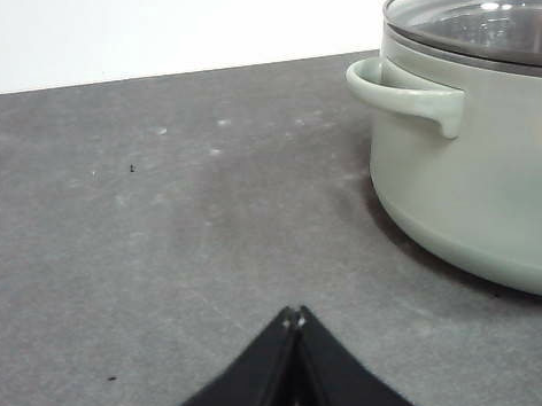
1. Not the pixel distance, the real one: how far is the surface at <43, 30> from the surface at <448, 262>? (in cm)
about 59.9 centimetres
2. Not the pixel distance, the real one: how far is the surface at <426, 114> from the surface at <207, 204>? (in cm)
about 20.9 centimetres
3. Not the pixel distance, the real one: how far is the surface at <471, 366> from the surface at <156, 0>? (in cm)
about 60.7 centimetres
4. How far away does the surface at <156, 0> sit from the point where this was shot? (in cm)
about 69.1 centimetres
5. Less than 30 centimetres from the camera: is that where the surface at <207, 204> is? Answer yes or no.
no
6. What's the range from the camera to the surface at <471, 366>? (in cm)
about 25.6 centimetres
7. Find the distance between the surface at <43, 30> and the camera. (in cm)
about 68.2 centimetres
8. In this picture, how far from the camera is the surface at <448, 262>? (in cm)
about 30.9 centimetres
